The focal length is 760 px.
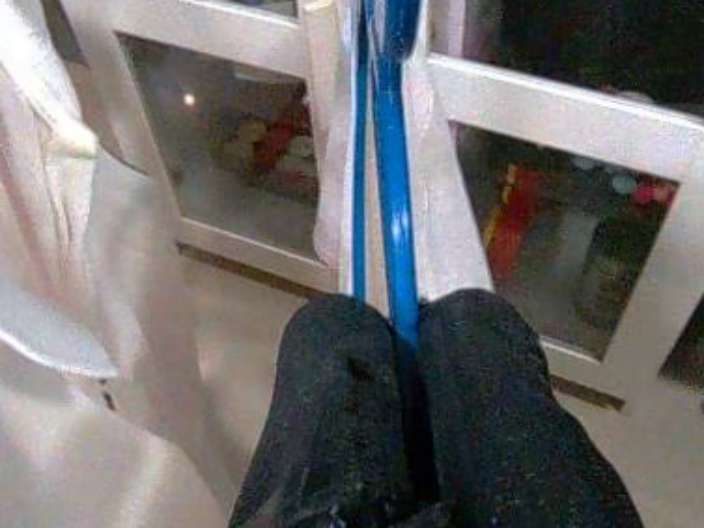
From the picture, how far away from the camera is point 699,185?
63.7cm

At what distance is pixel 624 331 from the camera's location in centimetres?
84.4

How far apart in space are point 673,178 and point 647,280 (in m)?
0.150

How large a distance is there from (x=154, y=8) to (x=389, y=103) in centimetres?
77.5

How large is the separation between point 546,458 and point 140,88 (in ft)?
3.076

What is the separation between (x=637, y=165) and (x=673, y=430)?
48.6 centimetres

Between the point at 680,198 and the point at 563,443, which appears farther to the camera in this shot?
the point at 680,198

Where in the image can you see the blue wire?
(389, 125)

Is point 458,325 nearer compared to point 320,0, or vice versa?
point 458,325

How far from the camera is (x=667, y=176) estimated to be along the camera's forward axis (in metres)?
0.651

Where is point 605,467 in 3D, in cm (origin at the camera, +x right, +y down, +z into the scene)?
(2.3, 1.8, 6.8)

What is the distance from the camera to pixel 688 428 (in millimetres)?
992

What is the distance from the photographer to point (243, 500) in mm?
67

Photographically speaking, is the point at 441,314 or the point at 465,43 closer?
the point at 441,314

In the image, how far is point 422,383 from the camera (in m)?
0.086

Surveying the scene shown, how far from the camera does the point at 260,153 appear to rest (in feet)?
3.414

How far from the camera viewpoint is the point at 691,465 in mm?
963

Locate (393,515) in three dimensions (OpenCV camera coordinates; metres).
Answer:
(0.003, 0.021, 0.062)
